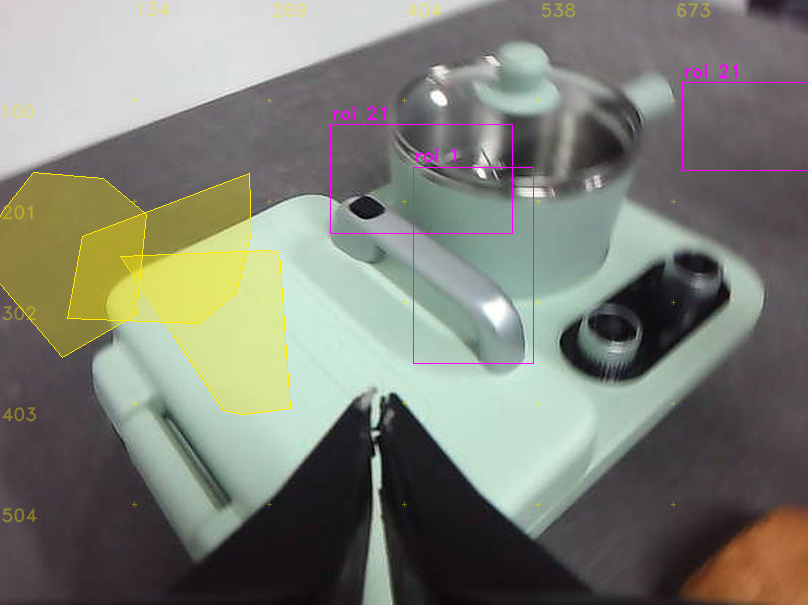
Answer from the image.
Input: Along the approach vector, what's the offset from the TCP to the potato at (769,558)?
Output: 12.6 cm
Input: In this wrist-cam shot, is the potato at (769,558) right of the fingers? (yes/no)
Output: yes
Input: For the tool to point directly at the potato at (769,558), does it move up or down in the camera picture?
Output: down
